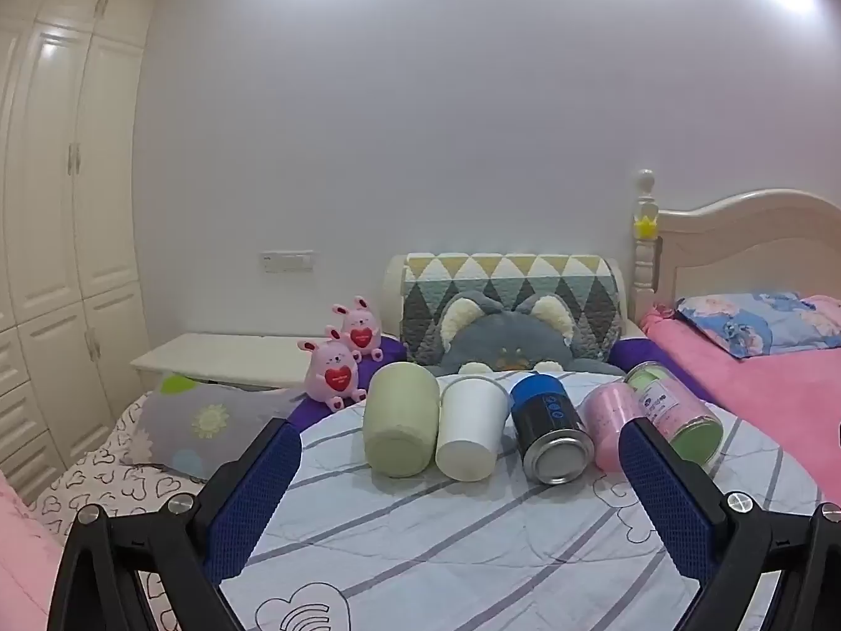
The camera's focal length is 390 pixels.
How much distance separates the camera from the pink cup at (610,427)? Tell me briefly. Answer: The pink cup at (610,427) sits 12.4 in from the camera.
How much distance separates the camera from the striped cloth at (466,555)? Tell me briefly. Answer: The striped cloth at (466,555) sits 9.3 in from the camera.
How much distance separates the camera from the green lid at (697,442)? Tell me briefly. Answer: The green lid at (697,442) sits 11.3 in from the camera.
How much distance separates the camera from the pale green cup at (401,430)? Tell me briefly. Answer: The pale green cup at (401,430) sits 12.5 in from the camera.
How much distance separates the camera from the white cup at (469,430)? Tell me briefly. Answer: The white cup at (469,430) sits 12.5 in from the camera.
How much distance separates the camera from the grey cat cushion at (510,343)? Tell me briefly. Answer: The grey cat cushion at (510,343) sits 38.4 in from the camera.
